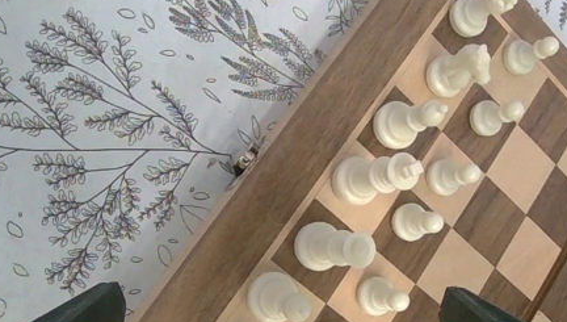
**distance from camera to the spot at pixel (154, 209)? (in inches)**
Roughly 9.0 in from the viewpoint.

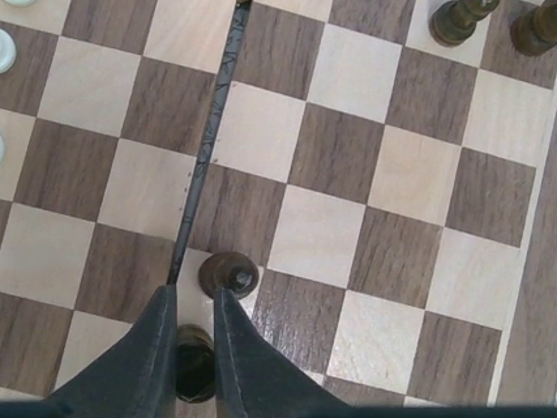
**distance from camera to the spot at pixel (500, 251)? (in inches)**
Roughly 8.4 in from the viewpoint.

